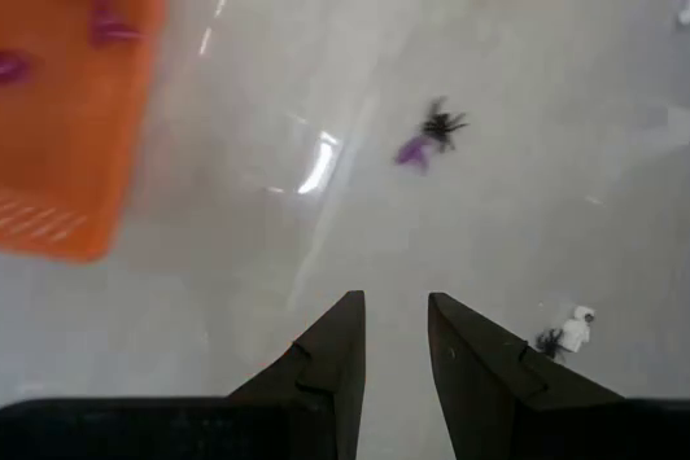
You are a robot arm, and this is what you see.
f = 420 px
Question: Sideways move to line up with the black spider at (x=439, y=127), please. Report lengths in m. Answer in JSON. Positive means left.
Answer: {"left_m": -0.04}

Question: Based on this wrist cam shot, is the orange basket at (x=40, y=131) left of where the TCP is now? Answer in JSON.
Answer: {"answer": true}

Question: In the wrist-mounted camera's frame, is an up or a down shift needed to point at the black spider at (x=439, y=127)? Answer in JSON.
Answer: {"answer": "up"}

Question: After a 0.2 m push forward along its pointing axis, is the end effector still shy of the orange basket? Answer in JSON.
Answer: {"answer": false}

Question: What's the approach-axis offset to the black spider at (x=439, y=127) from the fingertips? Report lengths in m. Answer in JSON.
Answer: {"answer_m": 0.18}

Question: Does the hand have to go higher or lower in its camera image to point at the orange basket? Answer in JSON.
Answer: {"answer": "up"}

